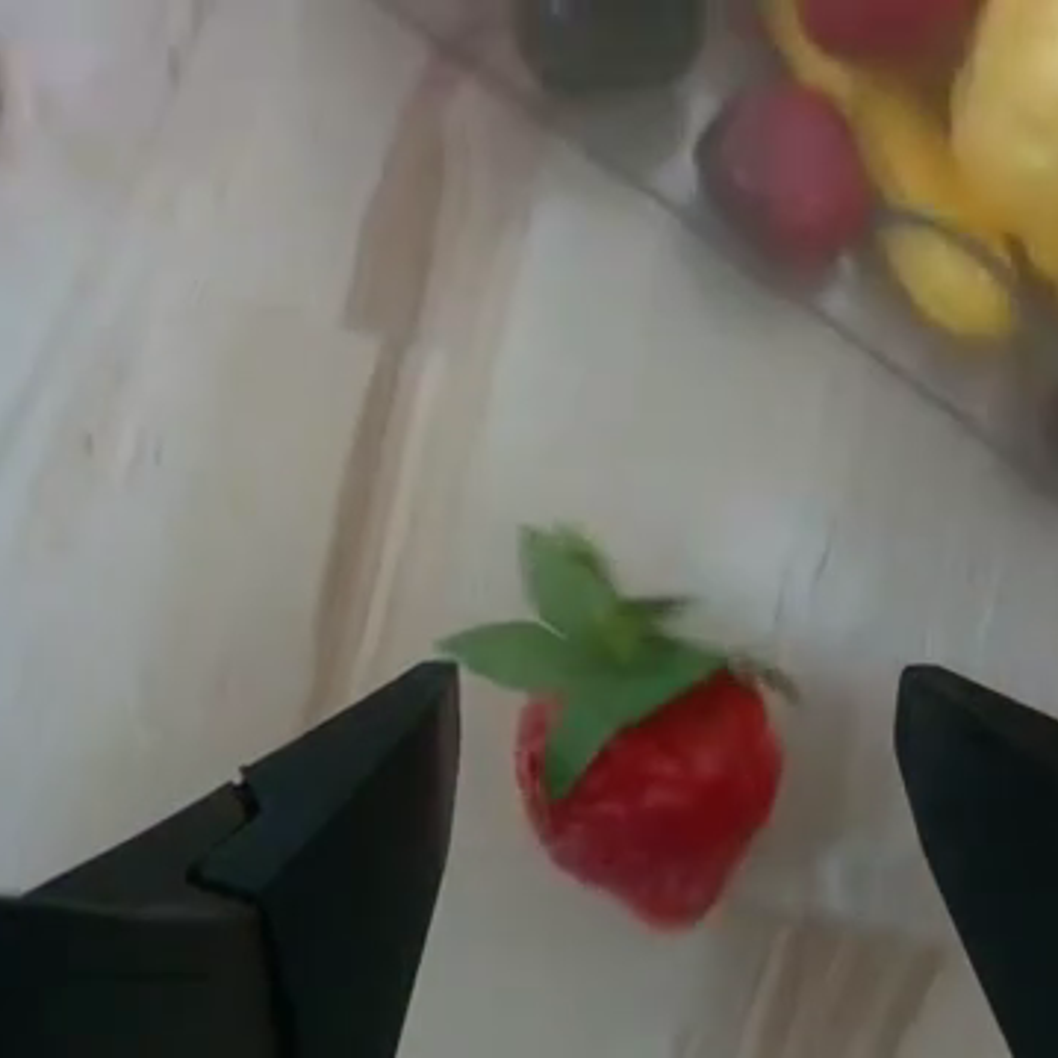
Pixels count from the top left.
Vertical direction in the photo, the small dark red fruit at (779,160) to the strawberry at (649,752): down.
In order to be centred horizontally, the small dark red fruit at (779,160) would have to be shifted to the left.
